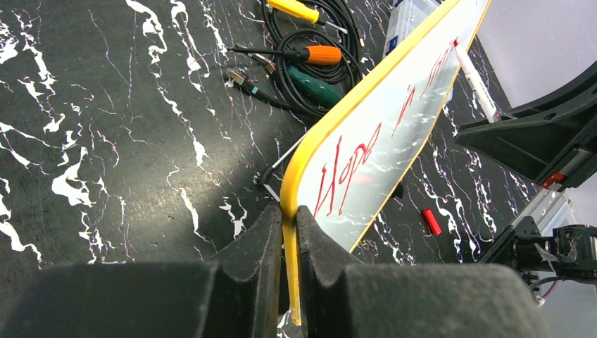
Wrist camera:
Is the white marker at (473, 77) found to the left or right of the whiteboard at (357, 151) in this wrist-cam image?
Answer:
right
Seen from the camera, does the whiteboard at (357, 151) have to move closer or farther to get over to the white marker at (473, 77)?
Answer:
farther
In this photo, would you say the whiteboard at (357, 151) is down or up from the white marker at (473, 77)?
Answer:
down
